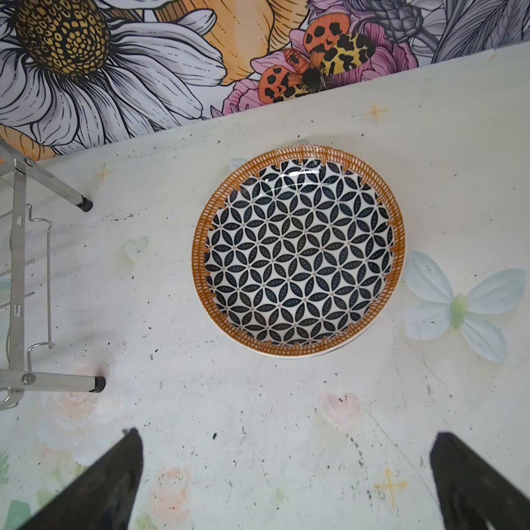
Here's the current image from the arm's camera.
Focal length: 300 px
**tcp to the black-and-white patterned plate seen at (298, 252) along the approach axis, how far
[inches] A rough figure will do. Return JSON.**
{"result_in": 9}

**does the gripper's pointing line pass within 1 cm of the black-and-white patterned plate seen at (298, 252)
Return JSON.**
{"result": false}

